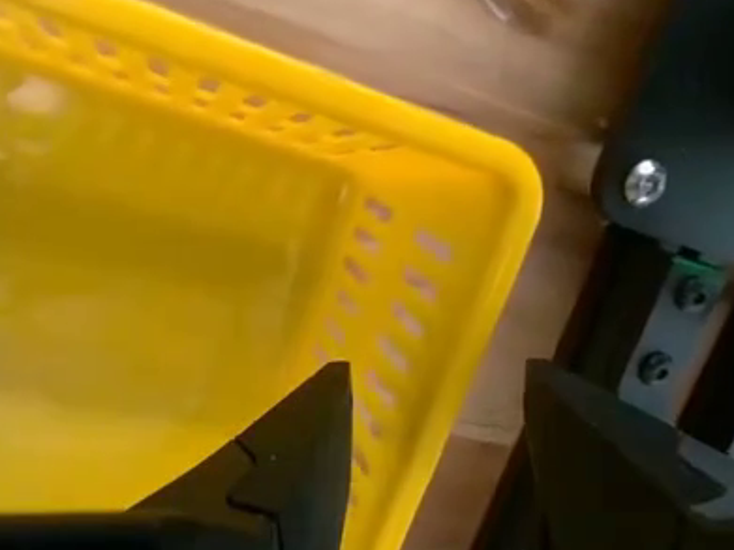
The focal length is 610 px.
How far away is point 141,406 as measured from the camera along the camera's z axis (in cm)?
15.0

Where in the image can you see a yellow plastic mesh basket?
[132,263]

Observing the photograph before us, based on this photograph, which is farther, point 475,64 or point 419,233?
point 475,64

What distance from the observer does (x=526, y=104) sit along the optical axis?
152 mm

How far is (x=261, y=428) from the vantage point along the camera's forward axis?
0.252 ft

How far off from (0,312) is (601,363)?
15.0cm

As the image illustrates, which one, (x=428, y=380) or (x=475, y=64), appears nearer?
(x=428, y=380)

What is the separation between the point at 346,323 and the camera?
0.462 ft

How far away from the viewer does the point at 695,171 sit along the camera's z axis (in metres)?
0.150

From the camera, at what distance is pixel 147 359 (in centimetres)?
14.7

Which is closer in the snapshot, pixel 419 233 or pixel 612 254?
pixel 419 233

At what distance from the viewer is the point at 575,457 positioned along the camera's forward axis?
0.083 metres

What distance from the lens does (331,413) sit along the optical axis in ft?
0.274

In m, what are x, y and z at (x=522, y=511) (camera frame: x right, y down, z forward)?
(0.047, 0.071, 0.181)

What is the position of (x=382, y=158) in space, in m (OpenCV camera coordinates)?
(0.003, -0.024, 0.130)

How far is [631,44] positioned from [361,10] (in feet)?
0.232

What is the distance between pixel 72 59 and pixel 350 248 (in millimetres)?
68

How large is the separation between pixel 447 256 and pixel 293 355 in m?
0.061
